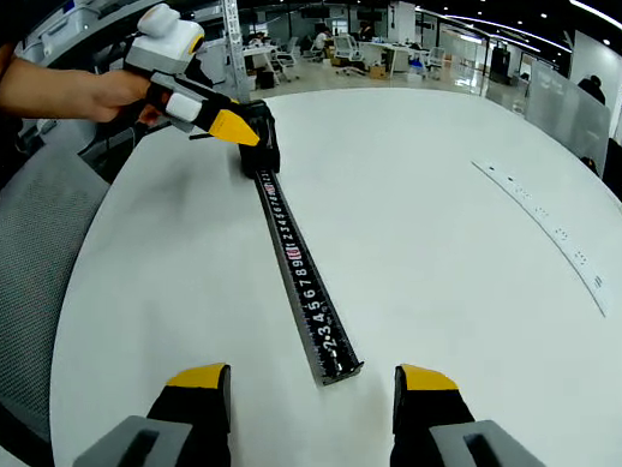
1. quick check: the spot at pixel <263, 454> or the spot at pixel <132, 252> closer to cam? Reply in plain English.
In this photo, of the spot at pixel <263, 454> and the spot at pixel <132, 252>, the one closer to the camera is the spot at pixel <263, 454>.
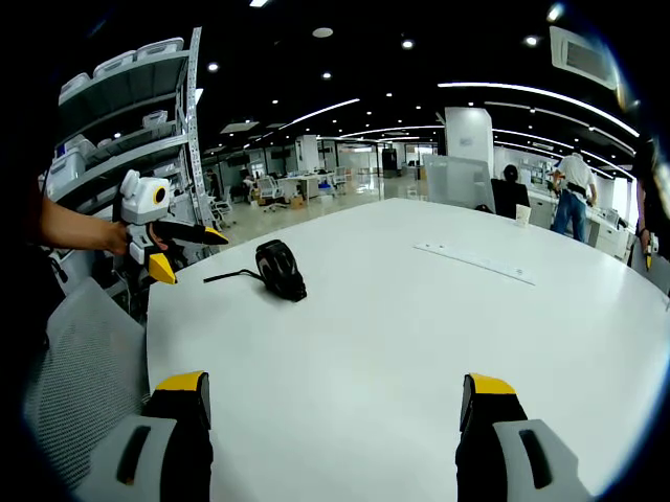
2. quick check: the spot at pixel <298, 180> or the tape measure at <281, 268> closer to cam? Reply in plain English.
In this photo, of the spot at pixel <298, 180> and the tape measure at <281, 268>, the one closer to the camera is the tape measure at <281, 268>.
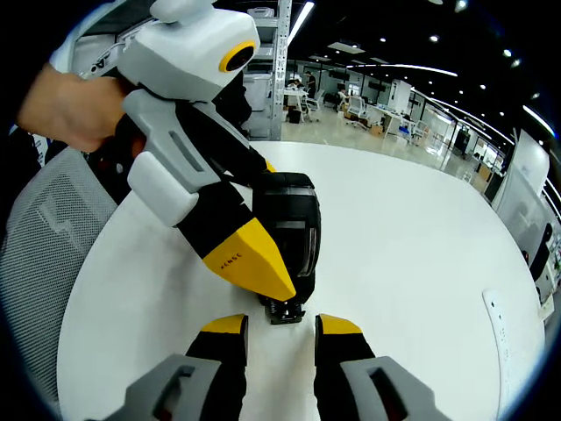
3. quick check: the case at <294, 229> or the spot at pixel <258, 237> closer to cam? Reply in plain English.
In this photo, of the case at <294, 229> and the spot at pixel <258, 237>, the one closer to the camera is the spot at pixel <258, 237>.
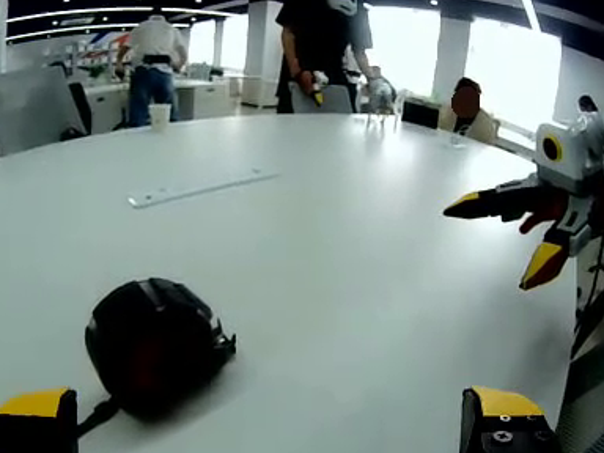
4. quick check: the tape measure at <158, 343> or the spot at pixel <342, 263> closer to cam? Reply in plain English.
In this photo, of the tape measure at <158, 343> and the spot at pixel <342, 263>, the one closer to the camera is the tape measure at <158, 343>.
